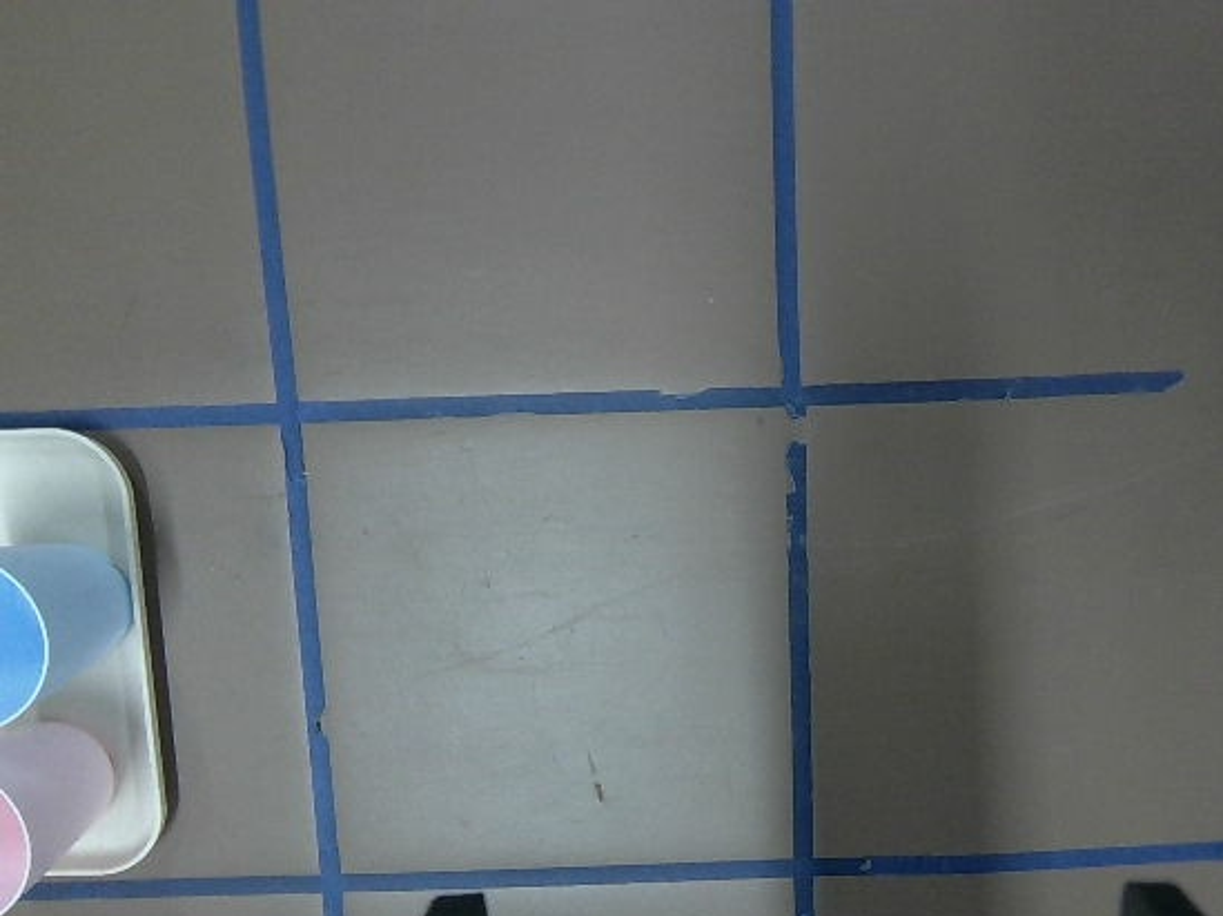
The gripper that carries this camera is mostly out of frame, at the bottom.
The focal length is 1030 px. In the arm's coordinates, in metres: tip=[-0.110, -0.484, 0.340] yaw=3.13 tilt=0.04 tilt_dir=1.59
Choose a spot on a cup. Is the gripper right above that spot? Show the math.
Cup: at (67, 611)
Spot straight below the gripper: (743, 550)
Gap right in the image ≈ -0.304 m
Gap up in the image ≈ -0.018 m
Image right, in the arm's axes = (cos(yaw), sin(yaw)) = (cos(3.13), sin(3.13)) = (-1.000, 0.012)
Image up, in the arm's axes = (-sin(yaw), cos(yaw)) = (-0.012, -1.000)
Move = gap right × image right + gap up × image up = -0.304 × (-1.000, 0.012) + (-0.018) × (-0.012, -1.000) = (0.304, 0.014) m
Goal = tip + move = (-0.110, -0.484) + (0.304, 0.014) = (0.194, -0.470) m
Length of the move = √(0.304² + 0.014²) = 0.304 m
Lined up (within 0.02 m)? 0.304 ≥ 0.02, so no
